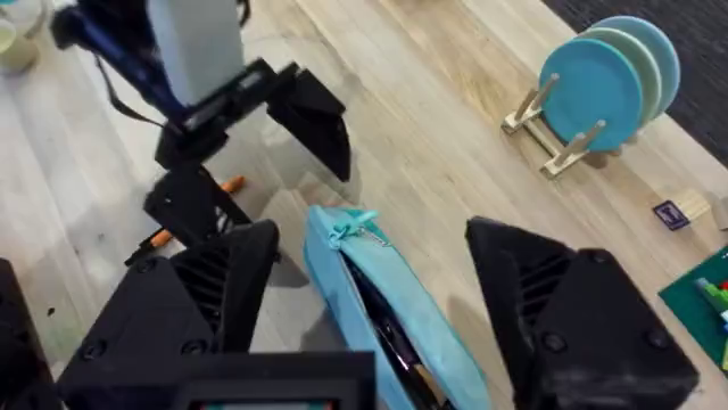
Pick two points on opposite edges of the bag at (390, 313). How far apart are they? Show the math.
Real size ≈ 7.9 cm
Edge pixels: (347, 343), (425, 290)
Apparent size = √((425 - 347)² + (343 - 290)²) = 94 px
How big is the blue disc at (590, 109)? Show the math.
Real size ≈ 11.1 cm
Edge pixels: (590, 39), (590, 149)
Apparent size = 149 - 39 = 110 px
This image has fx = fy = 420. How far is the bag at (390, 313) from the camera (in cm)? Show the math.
Depth = focal length · real size / apparent size = 420 · 7.9 / 94 = 35.3 cm
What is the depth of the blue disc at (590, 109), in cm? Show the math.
Depth = focal length · real size / apparent size = 420 · 11.1 / 110 = 42.4 cm
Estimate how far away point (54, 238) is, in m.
0.44
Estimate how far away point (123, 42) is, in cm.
28.8
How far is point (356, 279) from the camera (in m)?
0.33
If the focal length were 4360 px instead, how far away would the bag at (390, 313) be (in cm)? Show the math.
Depth = focal length · real size / apparent size = 4360 · 7.9 / 94 = 366.4 cm
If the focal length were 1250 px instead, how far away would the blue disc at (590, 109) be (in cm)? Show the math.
Depth = focal length · real size / apparent size = 1250 · 11.1 / 110 = 126.1 cm
